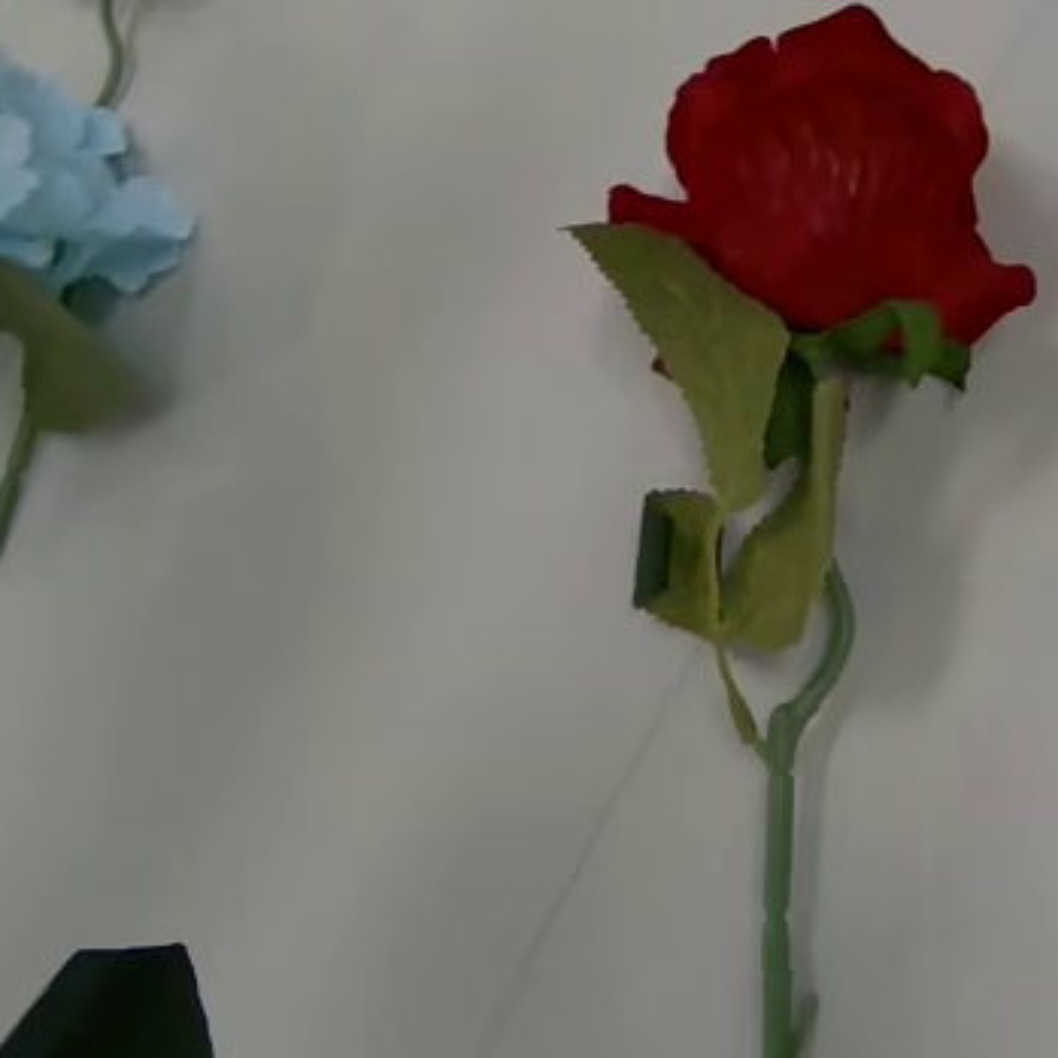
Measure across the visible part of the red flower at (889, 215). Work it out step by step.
Real size ≈ 8.3 cm
Edge pixels: (690, 81), (1022, 305)
Apparent size = √((1022 - 690)² + (305 - 81)²) = 400 px
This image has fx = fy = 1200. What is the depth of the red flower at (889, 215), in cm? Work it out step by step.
Distance from the camera = focal length × real size / apparent size = 1200 × 8.3 / 400 = 24.9 cm
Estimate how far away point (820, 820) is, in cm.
24.8
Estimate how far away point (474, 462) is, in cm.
31.5
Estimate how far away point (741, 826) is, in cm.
25.4
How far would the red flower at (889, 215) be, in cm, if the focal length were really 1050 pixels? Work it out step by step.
Distance from the camera = focal length × real size / apparent size = 1050 × 8.3 / 400 = 21.8 cm
